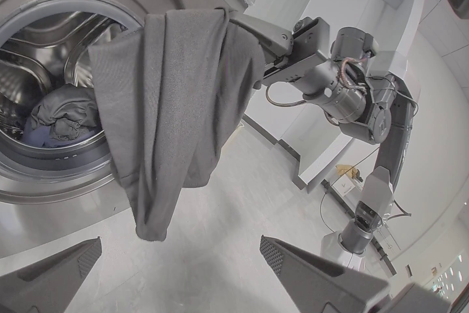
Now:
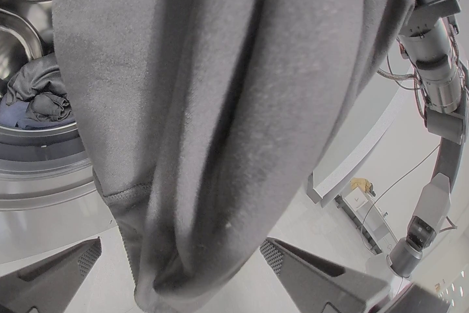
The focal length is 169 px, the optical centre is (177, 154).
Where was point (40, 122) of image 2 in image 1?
[62, 141]
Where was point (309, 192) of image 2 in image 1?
[294, 179]
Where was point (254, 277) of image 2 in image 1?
[236, 254]
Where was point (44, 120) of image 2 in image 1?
[64, 139]
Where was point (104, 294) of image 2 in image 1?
[112, 265]
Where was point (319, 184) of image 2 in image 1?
[304, 172]
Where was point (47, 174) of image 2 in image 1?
[73, 177]
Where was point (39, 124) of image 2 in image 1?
[61, 143]
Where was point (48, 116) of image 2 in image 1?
[67, 136]
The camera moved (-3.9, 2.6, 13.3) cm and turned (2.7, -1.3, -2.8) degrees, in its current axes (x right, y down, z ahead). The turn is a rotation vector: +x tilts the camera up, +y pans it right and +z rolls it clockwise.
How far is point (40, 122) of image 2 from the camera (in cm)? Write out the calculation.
In image 1: (62, 141)
Lens distortion: too large to triangulate
Depth ≈ 23.1 cm
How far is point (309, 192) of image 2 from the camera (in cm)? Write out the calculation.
In image 1: (294, 179)
Lens distortion: too large to triangulate
Depth ≈ 138.0 cm
